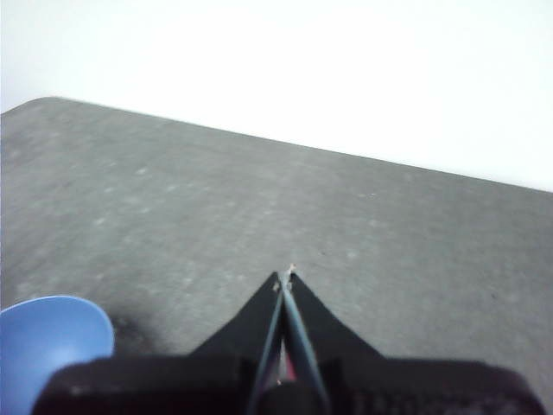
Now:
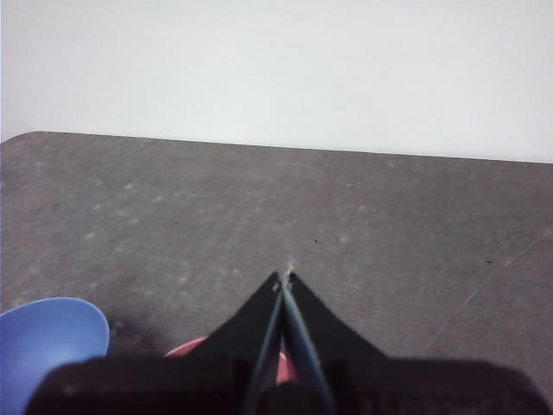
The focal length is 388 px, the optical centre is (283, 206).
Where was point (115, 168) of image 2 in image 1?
[129, 149]
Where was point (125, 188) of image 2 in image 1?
[139, 172]
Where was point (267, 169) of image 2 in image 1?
[281, 168]
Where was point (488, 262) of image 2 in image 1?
[493, 297]
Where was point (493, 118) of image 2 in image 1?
[518, 143]
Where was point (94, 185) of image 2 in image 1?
[107, 166]
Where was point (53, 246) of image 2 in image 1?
[62, 229]
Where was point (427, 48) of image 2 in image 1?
[460, 64]
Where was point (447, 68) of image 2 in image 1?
[478, 87]
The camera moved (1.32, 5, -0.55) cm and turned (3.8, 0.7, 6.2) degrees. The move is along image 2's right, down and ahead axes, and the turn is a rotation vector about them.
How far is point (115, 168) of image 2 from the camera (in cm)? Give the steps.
Same point in image 1: (129, 149)
Lens distortion: small
Without the rotation = (129, 149) rotated by (-3.8, -0.7, -6.2) degrees = (121, 192)
Disparity in y = 192 - 168 = 24 px
Pixels from centre = 192 - 206 = -14 px
Depth = (focal length × move down - pixels from centre × move ahead) / disparity = (388 × 5 - (-14) × (-0.55)) / 24 = (1940 - 7.7) / 24 = 1932.3 / 24 = 80.5 cm
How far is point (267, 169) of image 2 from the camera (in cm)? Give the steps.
Same point in image 1: (281, 168)
Lens distortion: small
Without the rotation = (281, 168) rotated by (-3.8, -0.7, -6.2) degrees = (274, 194)
Disparity in y = 194 - 169 = 25 px
Pixels from centre = 194 - 206 = -12 px
Depth = (focal length × move down - pixels from centre × move ahead) / disparity = (388 × 5 - (-12) × (-0.55)) / 25 = (1940 - 6.6) / 25 = 1933.4 / 25 = 77.3 cm
